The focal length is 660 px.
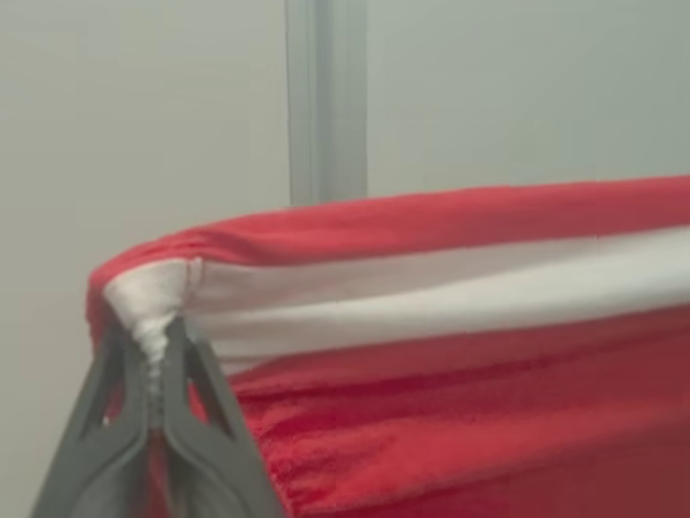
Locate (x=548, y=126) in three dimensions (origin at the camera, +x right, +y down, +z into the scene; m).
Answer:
(0.187, -0.125, 0.712)

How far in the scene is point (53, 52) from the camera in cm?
40.8

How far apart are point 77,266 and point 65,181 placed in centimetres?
5.8

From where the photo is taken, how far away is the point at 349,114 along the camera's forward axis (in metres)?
0.567

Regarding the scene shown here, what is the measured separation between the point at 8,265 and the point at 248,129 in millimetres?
208

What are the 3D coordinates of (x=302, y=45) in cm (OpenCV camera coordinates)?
(-3.3, -16.5, 53.1)

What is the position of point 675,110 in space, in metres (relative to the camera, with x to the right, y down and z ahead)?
(0.347, -0.159, 0.833)

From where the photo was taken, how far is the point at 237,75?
0.498 metres

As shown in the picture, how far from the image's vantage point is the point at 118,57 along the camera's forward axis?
1.434 ft

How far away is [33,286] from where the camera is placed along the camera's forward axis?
0.407 meters

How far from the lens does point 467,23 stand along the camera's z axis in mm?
633

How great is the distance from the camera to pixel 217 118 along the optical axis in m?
0.491

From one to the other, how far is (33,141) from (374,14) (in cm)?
30.2

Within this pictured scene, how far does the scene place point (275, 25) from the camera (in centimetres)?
51.5

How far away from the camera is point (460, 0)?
0.626 meters
